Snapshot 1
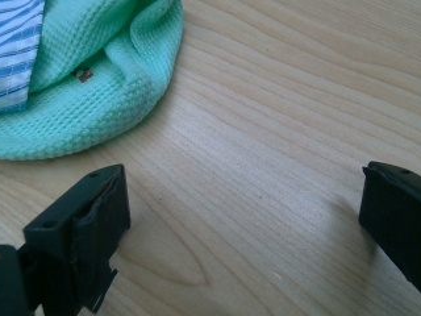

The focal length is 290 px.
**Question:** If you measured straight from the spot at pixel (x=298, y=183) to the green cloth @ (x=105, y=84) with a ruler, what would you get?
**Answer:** The distance from the spot at pixel (x=298, y=183) to the green cloth @ (x=105, y=84) is 91mm.

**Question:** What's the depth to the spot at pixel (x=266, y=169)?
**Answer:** The spot at pixel (x=266, y=169) appears at a camera distance of 112mm.

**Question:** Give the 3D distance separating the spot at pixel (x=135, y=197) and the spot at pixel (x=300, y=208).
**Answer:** The 3D distance between the spot at pixel (x=135, y=197) and the spot at pixel (x=300, y=208) comes to 61mm.

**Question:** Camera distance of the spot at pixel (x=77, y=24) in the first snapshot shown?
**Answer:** The depth of the spot at pixel (x=77, y=24) in the first snapshot shown is 121mm.

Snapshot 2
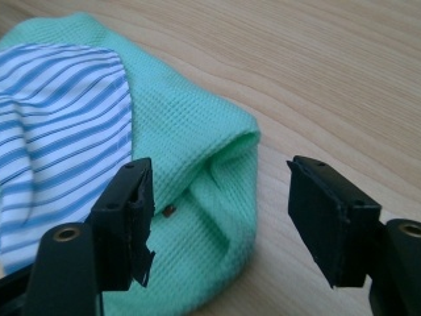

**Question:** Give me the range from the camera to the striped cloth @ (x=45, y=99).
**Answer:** The camera sees the striped cloth @ (x=45, y=99) at a depth of 144mm.

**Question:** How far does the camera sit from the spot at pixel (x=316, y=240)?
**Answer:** The range from the camera to the spot at pixel (x=316, y=240) is 82mm.

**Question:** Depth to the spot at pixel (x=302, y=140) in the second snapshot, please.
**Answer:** The scene depth at the spot at pixel (x=302, y=140) in the second snapshot is 161mm.

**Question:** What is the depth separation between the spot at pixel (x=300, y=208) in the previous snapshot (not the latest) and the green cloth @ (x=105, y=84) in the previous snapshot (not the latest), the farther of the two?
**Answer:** Along the viewing axis, the green cloth @ (x=105, y=84) in the previous snapshot (not the latest) lies beyond the spot at pixel (x=300, y=208) in the previous snapshot (not the latest) by 23mm.

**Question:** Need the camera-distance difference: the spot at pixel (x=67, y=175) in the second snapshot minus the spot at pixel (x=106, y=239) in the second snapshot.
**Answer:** The depth of the spot at pixel (x=67, y=175) in the second snapshot exceeds that of the spot at pixel (x=106, y=239) in the second snapshot by 61mm.

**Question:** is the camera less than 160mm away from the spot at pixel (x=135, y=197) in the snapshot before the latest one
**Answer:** yes

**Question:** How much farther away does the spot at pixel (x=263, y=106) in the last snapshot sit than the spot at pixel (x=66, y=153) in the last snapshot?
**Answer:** The spot at pixel (x=263, y=106) in the last snapshot sits deeper in the scene than the spot at pixel (x=66, y=153) in the last snapshot, by 41mm.

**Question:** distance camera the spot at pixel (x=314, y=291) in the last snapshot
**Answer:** The spot at pixel (x=314, y=291) in the last snapshot appears at a camera distance of 124mm.

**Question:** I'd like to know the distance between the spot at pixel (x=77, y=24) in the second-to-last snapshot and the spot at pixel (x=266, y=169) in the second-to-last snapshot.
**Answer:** A straight line from the spot at pixel (x=77, y=24) in the second-to-last snapshot to the spot at pixel (x=266, y=169) in the second-to-last snapshot would be 99mm long.

